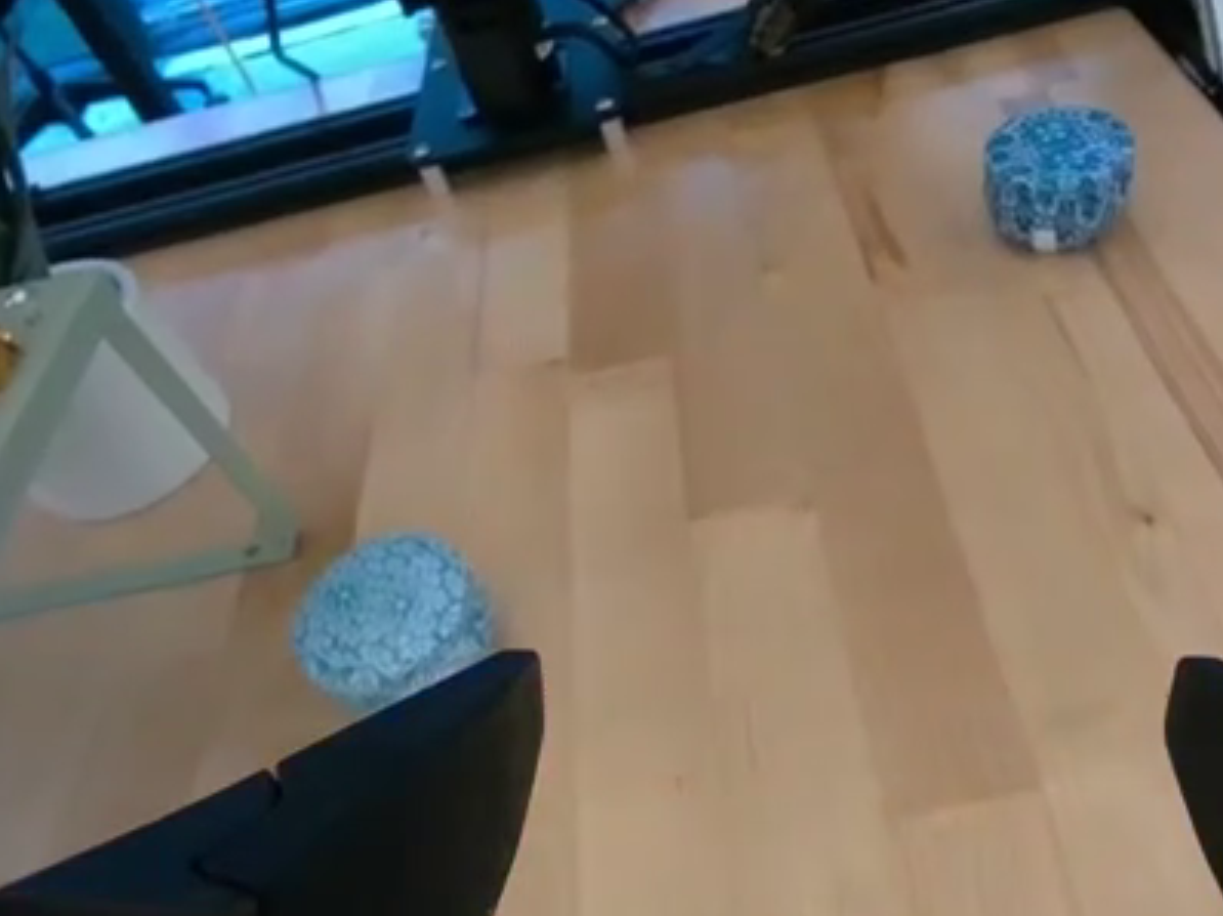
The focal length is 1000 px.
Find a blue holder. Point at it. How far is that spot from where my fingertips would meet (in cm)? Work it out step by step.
Where the fingertips would meet: at (851, 697), depth ≈ 11.0 cm
Blue holder: at (1061, 149), depth ≈ 41.8 cm
Forward = object depth - fingertip depth = 41.8 - 11.0 = 30.8 cm
Right of the fingertips ≈ 11.8 cm
Down from the fingertips ≈ -17.7 cm
Distance = sqrt(forward^2 + right^2 + down^2) = sqrt(30.8^2 + 11.8^2 + (-17.7)^2) = 37.4 cm
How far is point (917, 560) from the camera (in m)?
0.349
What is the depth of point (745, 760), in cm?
31.3
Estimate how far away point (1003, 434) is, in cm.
37.8
